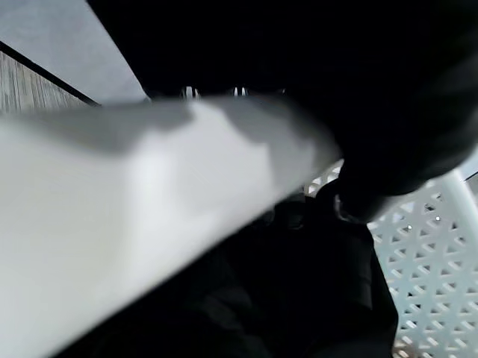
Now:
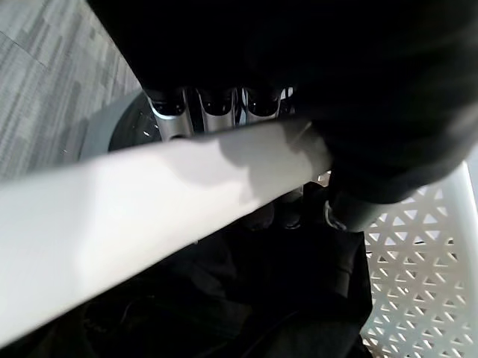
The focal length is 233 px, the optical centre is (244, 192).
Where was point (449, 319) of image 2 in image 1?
out of view
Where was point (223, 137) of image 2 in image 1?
moved
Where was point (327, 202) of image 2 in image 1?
on the gripper
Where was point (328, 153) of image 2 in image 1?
on the gripper
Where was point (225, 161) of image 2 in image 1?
moved
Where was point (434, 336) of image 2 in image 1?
out of view
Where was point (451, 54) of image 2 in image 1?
on the gripper
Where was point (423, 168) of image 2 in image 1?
on the gripper
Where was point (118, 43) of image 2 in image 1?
on the gripper
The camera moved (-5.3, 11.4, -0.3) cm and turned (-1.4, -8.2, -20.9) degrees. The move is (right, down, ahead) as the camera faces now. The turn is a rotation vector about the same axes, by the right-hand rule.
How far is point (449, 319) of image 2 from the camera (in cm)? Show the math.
In image 1: out of view, so can't triangulate
Depth by eye ~ 15.9 cm
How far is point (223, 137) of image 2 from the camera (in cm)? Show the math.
In image 1: it moved, so can't triangulate
Depth by eye ~ 6.8 cm
